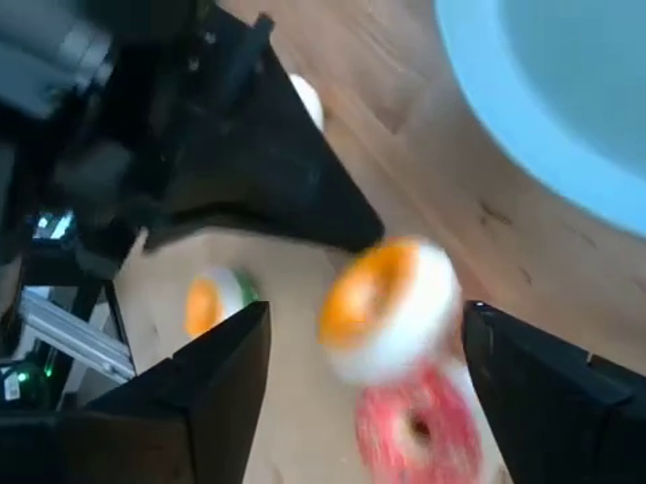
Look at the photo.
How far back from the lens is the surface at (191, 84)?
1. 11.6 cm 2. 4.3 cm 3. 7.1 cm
1
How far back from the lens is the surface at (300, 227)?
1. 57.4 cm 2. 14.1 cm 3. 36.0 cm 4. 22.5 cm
2
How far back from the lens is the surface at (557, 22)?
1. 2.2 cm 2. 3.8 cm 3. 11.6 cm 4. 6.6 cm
3
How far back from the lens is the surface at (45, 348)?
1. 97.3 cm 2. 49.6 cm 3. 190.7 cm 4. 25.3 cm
2
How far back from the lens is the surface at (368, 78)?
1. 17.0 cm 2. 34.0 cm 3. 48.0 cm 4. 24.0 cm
1
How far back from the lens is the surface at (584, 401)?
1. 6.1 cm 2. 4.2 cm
1
